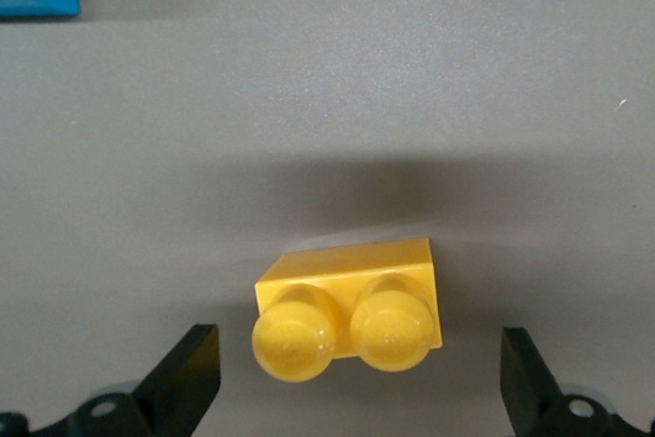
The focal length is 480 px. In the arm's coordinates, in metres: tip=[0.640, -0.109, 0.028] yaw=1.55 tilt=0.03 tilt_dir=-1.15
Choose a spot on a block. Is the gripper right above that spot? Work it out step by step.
Block: at (348, 309)
Spot straight below the gripper: (362, 336)
Gap right in the picture ≈ -0.005 m
Gap up in the picture ≈ 0.009 m
Picture right, in the arm's axes = (cos(yaw), sin(yaw)) = (cos(1.55), sin(1.55)) = (0.021, 1.000)
Picture up, in the arm's axes = (-sin(yaw), cos(yaw)) = (-1.000, 0.021)
Move = gap right * picture right + gap up * picture up = -0.005 * (0.021, 1.000) + 0.009 * (-1.000, 0.021) = (-0.009, -0.005) m
New position = tip + move = (0.640, -0.109) + (-0.009, -0.005) = (0.631, -0.114) m
Distance to move = sqrt((-0.009)^2 + (-0.005)^2) = 0.010 m
Lined up (within 0.02 m)? 0.010 < 0.02, so yes
